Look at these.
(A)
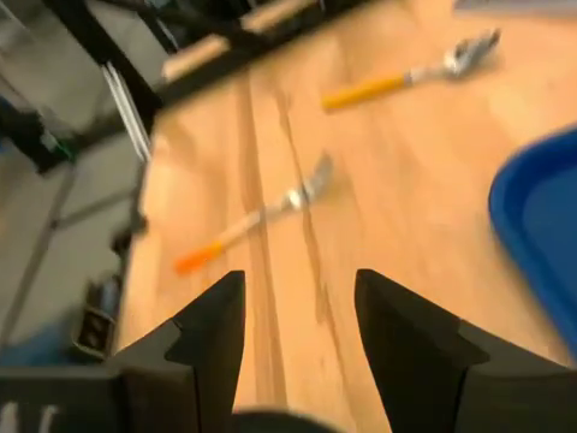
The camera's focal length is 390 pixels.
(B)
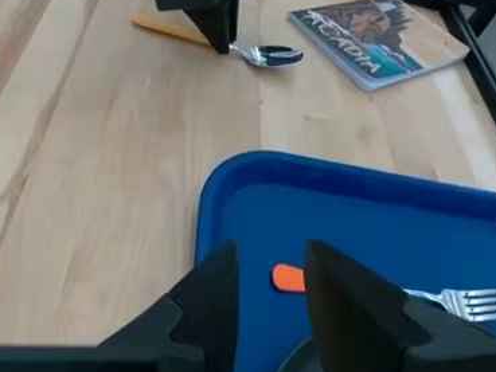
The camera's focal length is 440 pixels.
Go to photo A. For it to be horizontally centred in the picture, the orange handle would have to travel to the right.
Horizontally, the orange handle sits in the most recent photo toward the left.
